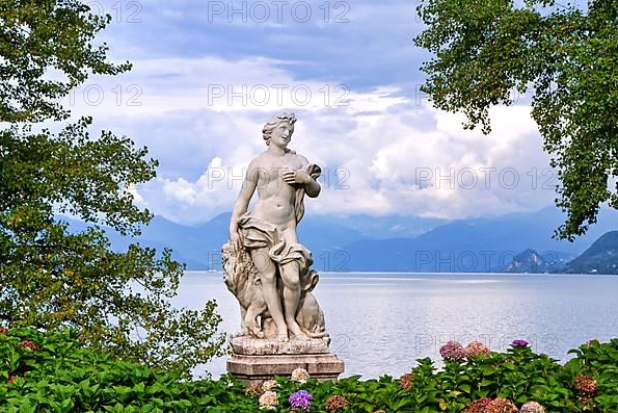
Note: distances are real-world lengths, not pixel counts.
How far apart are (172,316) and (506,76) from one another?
6172 mm

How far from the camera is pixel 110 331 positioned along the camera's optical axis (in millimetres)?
11165

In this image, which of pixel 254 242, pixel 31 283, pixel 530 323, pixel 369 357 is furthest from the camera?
pixel 530 323

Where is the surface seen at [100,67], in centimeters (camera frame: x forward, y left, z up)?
(1177, 271, 181)

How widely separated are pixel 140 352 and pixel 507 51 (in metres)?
6.84

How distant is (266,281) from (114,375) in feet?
11.7

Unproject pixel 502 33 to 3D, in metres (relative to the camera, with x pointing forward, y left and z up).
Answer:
(13.50, -2.88, 2.57)

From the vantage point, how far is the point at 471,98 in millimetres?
14078

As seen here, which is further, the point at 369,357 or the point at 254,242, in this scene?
the point at 369,357

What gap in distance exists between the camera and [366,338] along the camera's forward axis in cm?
3634

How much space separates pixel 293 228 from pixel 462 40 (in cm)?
712

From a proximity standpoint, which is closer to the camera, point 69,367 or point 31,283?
point 69,367

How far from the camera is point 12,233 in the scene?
1101cm

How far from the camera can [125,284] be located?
1172cm

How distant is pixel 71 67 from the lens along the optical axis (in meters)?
11.6

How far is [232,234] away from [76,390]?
412cm

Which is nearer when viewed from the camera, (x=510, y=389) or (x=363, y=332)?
(x=510, y=389)

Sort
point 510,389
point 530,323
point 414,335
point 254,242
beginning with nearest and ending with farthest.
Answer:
point 510,389 < point 254,242 < point 414,335 < point 530,323

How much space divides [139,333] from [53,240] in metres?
1.72

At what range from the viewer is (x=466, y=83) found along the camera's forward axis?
13.9 m

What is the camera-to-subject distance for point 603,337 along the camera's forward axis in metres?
39.5

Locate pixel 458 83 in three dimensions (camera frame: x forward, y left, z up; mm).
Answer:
(14047, -2318, 1900)

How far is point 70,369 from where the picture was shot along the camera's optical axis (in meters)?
4.78
